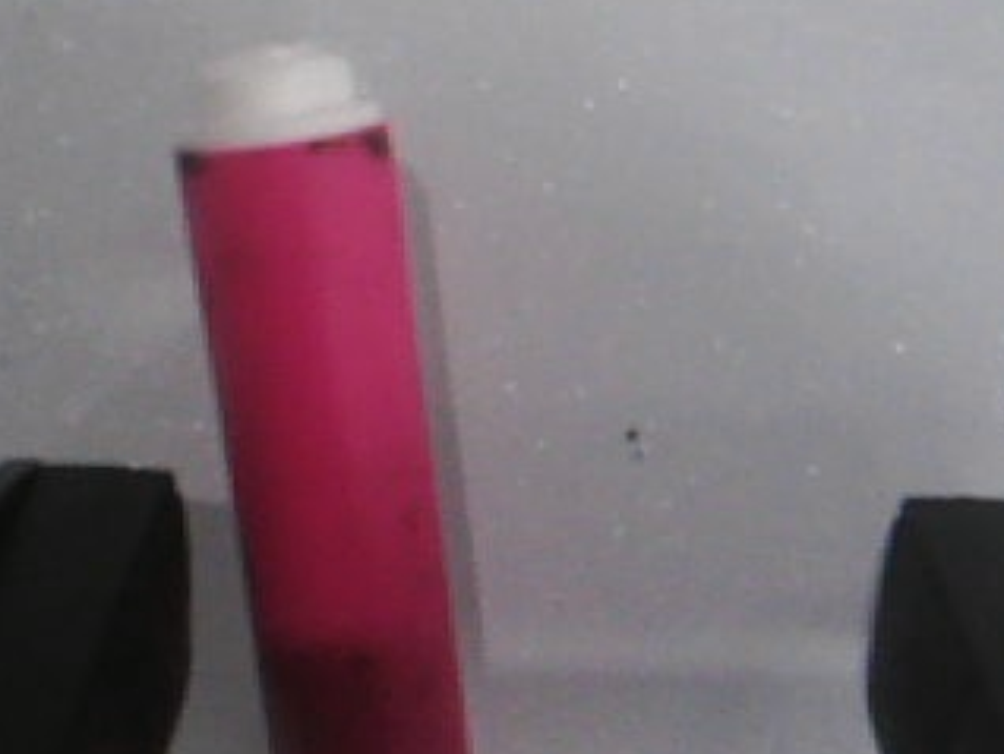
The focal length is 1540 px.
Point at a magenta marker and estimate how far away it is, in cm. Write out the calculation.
Location: (295, 181)
Opposite edges: (250, 574), (441, 550)
Size in pixels = √((441 - 250)² + (574 - 550)²) = 193 px
Physical size ≈ 1.4 cm
Depth = focal length × physical size / size in pixels = 1540 × 1.4 / 193 = 11.2 cm
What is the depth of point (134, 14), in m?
0.12
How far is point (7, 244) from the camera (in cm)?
12.2
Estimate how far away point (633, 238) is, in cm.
12.3
